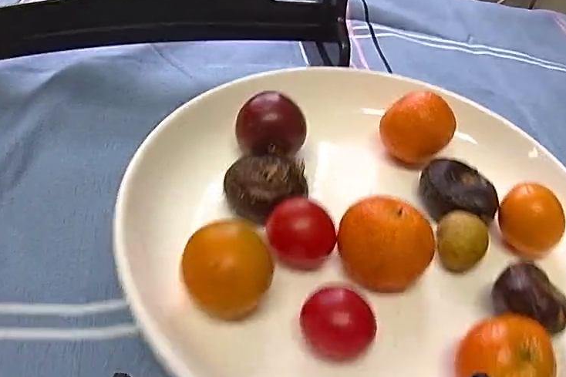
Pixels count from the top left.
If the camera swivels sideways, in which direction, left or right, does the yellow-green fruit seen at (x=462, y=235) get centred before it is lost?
Right.

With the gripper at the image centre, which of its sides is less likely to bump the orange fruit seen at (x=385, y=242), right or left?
Left.

